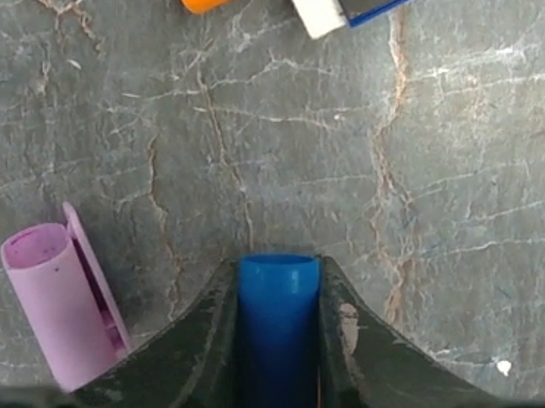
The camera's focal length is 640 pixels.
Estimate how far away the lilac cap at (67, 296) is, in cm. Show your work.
Physical size ≈ 1.7 cm
Edge pixels: (26, 315), (104, 281)
Size in the image = √((104 - 26)² + (315 - 281)²) = 85 px
Depth = focal length × physical size / size in the image = 640 × 1.7 / 85 = 12.8 cm
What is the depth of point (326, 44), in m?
0.131
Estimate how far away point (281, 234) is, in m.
0.148
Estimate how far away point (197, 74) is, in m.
0.133
